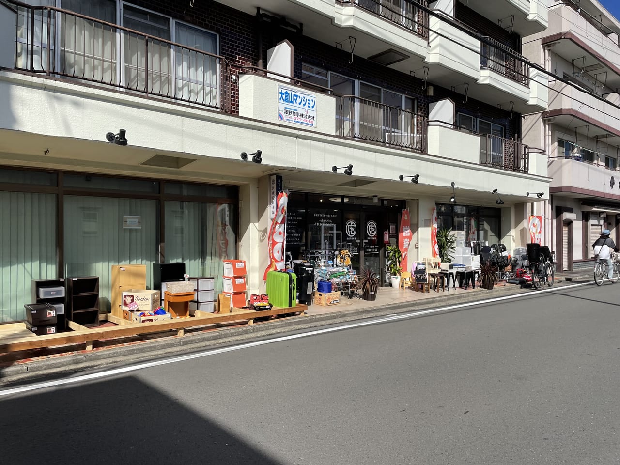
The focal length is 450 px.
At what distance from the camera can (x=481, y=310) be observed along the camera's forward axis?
36.3 ft

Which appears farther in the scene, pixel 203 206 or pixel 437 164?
pixel 437 164

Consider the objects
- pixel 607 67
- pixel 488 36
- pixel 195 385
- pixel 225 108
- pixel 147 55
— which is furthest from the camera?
pixel 607 67

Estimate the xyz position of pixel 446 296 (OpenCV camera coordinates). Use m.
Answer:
(3.92, 1.84, 13.02)

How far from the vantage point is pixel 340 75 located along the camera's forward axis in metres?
13.2

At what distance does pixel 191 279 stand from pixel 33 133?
413cm

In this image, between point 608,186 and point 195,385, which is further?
point 608,186

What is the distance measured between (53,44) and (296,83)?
5551 millimetres

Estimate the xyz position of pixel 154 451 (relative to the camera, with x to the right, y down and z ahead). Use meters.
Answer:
(-1.30, 1.84, 3.80)

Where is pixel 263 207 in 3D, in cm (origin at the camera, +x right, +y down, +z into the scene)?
(-110, -61, 1082)

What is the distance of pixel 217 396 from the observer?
5086 millimetres

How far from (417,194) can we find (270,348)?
32.2 feet

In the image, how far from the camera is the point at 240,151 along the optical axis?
30.3ft

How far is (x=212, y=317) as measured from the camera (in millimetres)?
8281

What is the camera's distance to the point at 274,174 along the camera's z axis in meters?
10.6

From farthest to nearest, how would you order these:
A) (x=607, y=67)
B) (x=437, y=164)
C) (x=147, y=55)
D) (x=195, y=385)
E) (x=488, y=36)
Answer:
(x=607, y=67)
(x=488, y=36)
(x=437, y=164)
(x=147, y=55)
(x=195, y=385)

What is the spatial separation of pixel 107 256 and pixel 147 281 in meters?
1.03

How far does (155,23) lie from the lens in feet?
31.3

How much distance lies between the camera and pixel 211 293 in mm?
9523

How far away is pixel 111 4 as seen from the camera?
902 cm

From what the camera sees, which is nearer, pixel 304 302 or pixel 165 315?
pixel 165 315

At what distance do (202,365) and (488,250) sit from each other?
1325 cm

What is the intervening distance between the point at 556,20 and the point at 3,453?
25.7m
